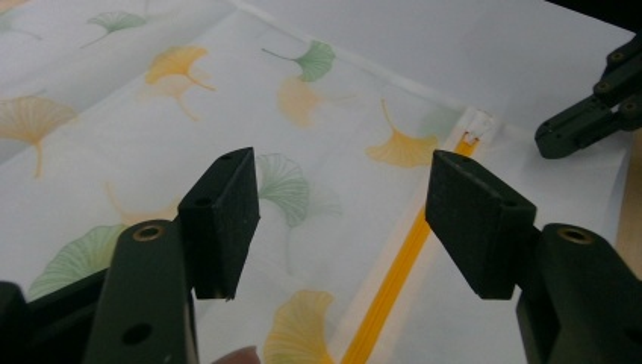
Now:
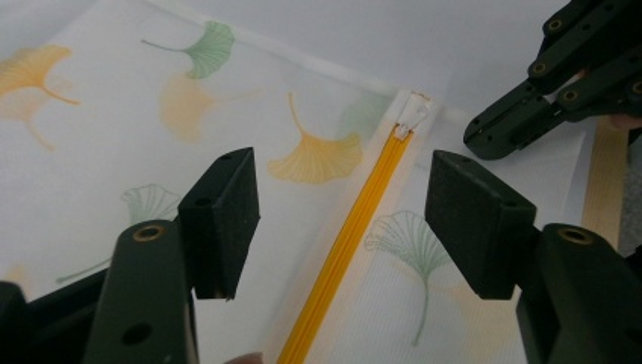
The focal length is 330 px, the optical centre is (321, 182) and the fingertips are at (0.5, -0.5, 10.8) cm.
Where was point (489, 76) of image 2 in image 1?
[541, 104]
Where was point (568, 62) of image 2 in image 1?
[628, 84]
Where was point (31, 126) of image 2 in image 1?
[180, 103]
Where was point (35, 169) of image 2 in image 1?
[185, 133]
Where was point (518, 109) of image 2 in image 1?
[584, 116]
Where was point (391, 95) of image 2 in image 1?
[461, 110]
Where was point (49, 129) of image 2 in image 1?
[194, 106]
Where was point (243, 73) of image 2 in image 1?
[342, 81]
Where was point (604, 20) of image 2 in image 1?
out of view
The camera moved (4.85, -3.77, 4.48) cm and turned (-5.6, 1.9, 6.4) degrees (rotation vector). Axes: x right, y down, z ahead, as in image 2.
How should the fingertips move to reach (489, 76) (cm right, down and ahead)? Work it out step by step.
Same point in image 1: (541, 104)
Lens distortion: small
Without the rotation = (541, 104) rotated by (5.6, -1.9, -6.4) degrees = (520, 47)
Parallax in x = 520 − 489 = 31 px
Pixels from centre = 520 − 321 = 199 px
Depth = (focal length × move right − pixels from centre × move ahead) ÷ parallax = (330 × 4.85 − 199 × 4.48) ÷ 31 = (1600.5 − 891.52) ÷ 31 = 708.98 ÷ 31 = 22.9 cm
Right of the camera ≈ 11.9 cm
Down from the camera ≈ -7.4 cm
Offset = (right, down, depth) − fingertips = (11.9, -7.4, 22.9) − (0.5, -0.5, 10.8) = (11.4, -6.9, 12.1) cm
Between the fingers? no
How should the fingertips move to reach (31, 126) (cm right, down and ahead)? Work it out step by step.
Same point in image 1: (180, 103)
Lens distortion: small
Without the rotation = (180, 103) rotated by (5.6, -1.9, -6.4) degrees = (153, 84)
Parallax in x = 153 − 31 = 122 px
Pixels from centre = 153 − 321 = -168 px
Depth = (focal length × move right − pixels from centre × move ahead) ÷ parallax = (330 × 4.85 − (-168) × 4.48) ÷ 122 = (1600.5 − (-752.64)) ÷ 122 = 2353.14 ÷ 122 = 19.3 cm
Right of the camera ≈ -17.2 cm
Down from the camera ≈ -3.3 cm
Offset = (right, down, depth) − fingertips = (-17.2, -3.3, 19.3) − (0.5, -0.5, 10.8) = (-17.7, -2.8, 8.5) cm
Between the fingers? no
